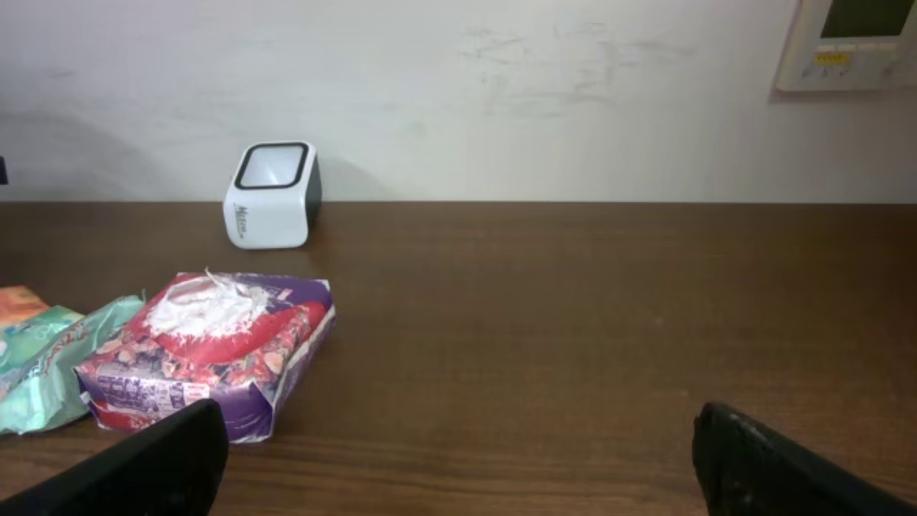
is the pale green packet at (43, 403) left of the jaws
Yep

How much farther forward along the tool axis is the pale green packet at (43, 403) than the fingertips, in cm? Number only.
14.6

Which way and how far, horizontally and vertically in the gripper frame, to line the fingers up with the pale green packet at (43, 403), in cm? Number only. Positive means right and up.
-25.3, -12.8

